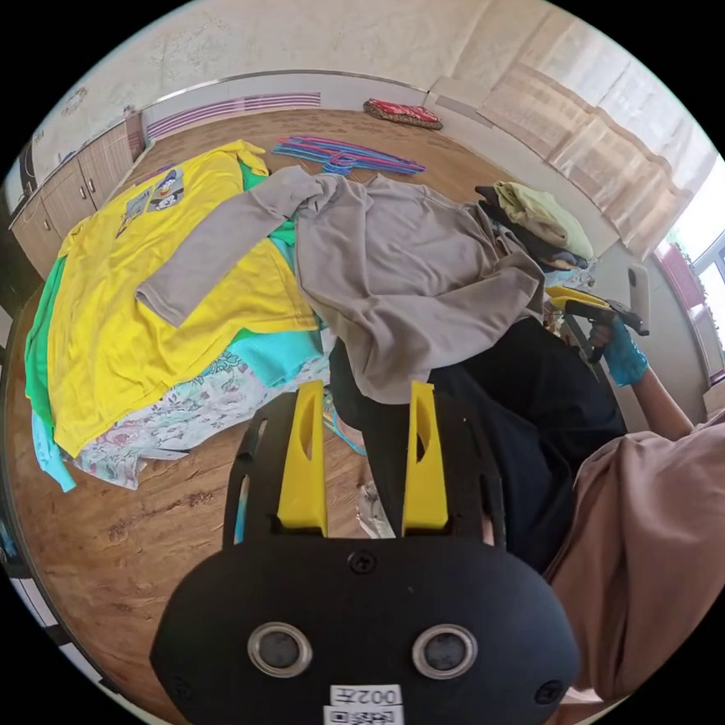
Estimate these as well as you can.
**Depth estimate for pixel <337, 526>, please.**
Roughly 0.654 metres.

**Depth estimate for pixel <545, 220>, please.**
Roughly 0.381 metres.

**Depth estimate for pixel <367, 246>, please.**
Roughly 0.359 metres.

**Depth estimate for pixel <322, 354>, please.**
Roughly 0.279 metres.

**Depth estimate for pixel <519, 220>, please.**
Roughly 0.445 metres.

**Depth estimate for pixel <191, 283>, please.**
Roughly 0.252 metres.

